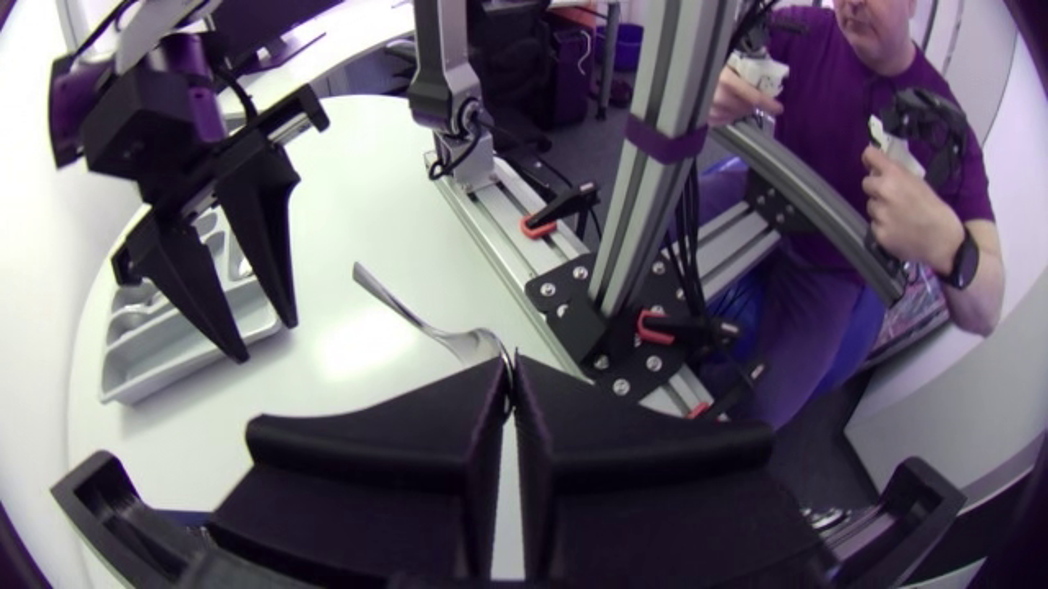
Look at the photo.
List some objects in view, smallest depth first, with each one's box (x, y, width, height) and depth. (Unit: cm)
1. black clamp: [688, 360, 78, 62]; 26.8 cm
2. black clamp: [637, 311, 105, 44]; 30.4 cm
3. black clamp: [521, 182, 78, 57]; 42.3 cm
4. black office chair: [385, 0, 168, 154]; 109.5 cm
5. blue trash bin: [596, 23, 48, 49]; 232.7 cm

